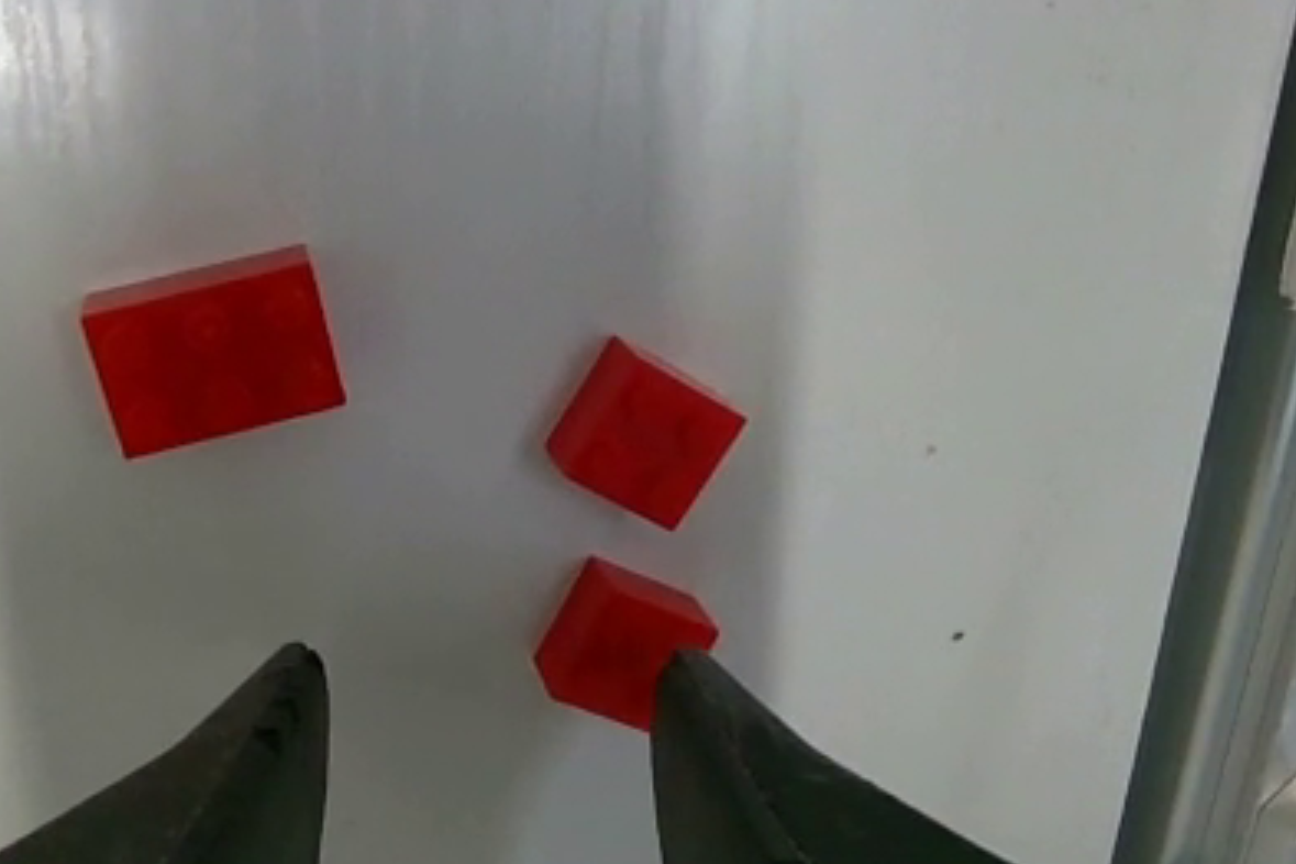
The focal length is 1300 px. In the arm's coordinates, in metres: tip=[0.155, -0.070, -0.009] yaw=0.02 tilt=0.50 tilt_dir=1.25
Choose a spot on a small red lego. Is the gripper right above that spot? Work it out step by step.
Small red lego: at (209, 351)
Where the gripper would land: (474, 633)
Offset right in the picture ≈ -0.028 m
Offset up in the picture ≈ 0.040 m
Picture right, in the arm's axes = (cos(yaw), sin(yaw)) = (cos(0.02), sin(0.02)) = (1.000, 0.020)
Picture up, in the arm's axes = (-sin(yaw), cos(yaw)) = (-0.020, 1.000)
Move = offset right × picture right + offset up × picture up = -0.028 × (1.000, 0.020) + 0.040 × (-0.020, 1.000) = (-0.029, 0.039) m
New position = tip + move = (0.155, -0.070) + (-0.029, 0.039) = (0.126, -0.031) m
Distance to move = √((-0.029)² + 0.039²) = 0.049 m
Lined up (within 0.02 m)? 0.049 ≥ 0.02, so no
